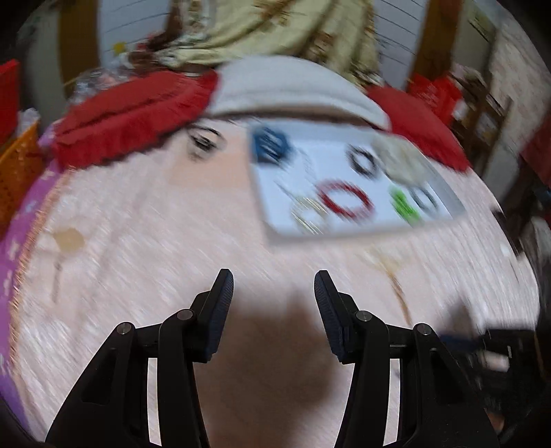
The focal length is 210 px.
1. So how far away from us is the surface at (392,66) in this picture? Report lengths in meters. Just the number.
0.856
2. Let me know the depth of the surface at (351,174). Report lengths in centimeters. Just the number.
29.7
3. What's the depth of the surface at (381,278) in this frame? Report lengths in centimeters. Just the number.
19.5
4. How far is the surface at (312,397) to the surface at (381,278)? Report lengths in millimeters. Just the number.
135
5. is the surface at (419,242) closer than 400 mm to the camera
yes
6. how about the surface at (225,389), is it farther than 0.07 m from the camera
yes
